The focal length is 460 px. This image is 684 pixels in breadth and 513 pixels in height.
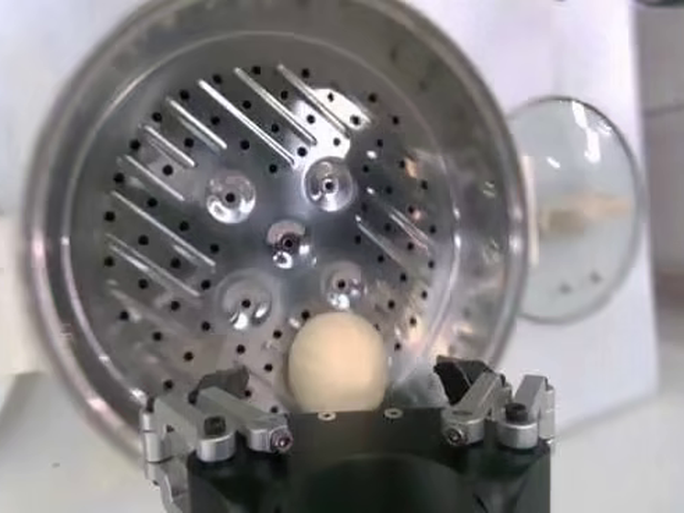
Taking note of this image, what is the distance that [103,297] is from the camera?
0.908 feet

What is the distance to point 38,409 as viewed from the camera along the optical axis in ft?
1.311

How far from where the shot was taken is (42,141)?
0.709 ft

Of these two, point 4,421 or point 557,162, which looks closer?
point 4,421

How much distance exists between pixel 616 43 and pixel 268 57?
54.8 centimetres

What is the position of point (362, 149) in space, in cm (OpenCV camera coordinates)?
(1.5, -7.7, 33.6)

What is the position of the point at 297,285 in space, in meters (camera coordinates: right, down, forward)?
(-0.032, 0.020, 0.319)

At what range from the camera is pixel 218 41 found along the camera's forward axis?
11.41 inches

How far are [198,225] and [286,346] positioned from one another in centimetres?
10.1

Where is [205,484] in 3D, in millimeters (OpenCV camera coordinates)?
(-39, 65, 128)

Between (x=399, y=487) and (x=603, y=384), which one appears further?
(x=603, y=384)

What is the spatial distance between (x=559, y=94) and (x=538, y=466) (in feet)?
1.857

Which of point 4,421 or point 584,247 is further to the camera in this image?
point 584,247

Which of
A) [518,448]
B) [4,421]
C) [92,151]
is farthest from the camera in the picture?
[4,421]

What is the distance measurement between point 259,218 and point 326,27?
13.1 cm

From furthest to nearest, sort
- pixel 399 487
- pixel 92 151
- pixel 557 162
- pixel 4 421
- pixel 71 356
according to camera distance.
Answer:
pixel 557 162, pixel 4 421, pixel 92 151, pixel 71 356, pixel 399 487

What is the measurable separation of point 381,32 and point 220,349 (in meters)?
0.227

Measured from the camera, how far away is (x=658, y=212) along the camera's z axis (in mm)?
883

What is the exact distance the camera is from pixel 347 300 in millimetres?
331

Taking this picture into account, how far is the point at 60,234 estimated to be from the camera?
0.251 metres

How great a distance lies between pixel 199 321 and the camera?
298 mm

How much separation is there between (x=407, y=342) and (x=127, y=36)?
26.4 centimetres

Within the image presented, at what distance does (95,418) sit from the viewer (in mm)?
217
